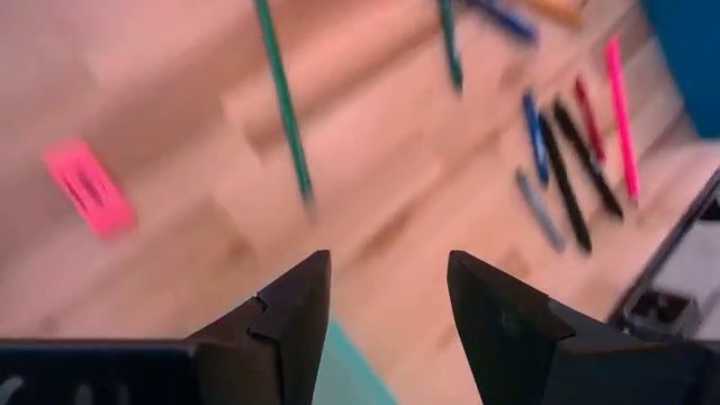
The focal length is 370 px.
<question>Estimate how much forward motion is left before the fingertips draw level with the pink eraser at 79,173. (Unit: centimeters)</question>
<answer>Close to 9.9 cm.</answer>
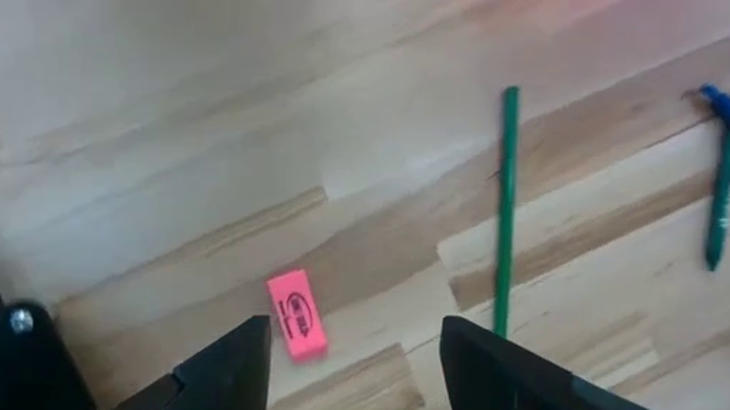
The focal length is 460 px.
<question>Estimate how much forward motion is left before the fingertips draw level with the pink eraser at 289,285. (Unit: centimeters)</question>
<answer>Close to 13.3 cm.</answer>
